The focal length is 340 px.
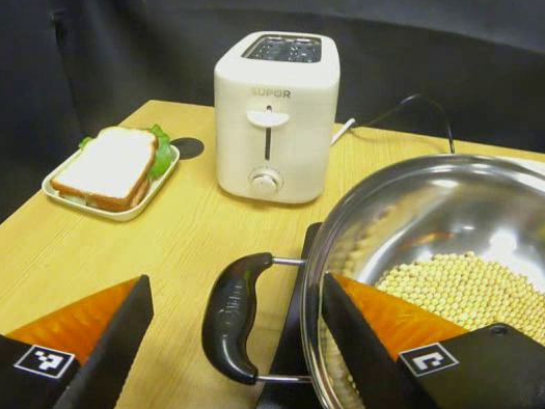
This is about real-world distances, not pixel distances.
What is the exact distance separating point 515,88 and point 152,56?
756mm

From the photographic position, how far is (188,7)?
1.622ft

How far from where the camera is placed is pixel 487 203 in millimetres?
240

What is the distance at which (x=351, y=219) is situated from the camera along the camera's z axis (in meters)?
0.20

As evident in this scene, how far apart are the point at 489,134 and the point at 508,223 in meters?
0.46

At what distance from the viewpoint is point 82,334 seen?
93 mm

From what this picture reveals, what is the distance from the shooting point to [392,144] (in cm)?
50.5

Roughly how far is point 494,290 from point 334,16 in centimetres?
52.8

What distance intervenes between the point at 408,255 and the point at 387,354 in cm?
16.4

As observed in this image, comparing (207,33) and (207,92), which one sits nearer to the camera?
(207,33)

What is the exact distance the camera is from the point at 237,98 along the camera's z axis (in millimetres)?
279

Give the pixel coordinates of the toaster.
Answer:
(274, 117)

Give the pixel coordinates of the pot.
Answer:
[474, 273]

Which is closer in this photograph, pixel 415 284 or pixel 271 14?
pixel 415 284

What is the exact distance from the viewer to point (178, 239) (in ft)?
1.01

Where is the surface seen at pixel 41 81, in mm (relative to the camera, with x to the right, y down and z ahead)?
(-503, -280, 543)

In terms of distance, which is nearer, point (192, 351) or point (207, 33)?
point (192, 351)

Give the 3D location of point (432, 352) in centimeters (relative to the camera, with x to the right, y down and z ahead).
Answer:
(4.7, 5.2, 8.1)

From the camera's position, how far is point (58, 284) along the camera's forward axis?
241 mm
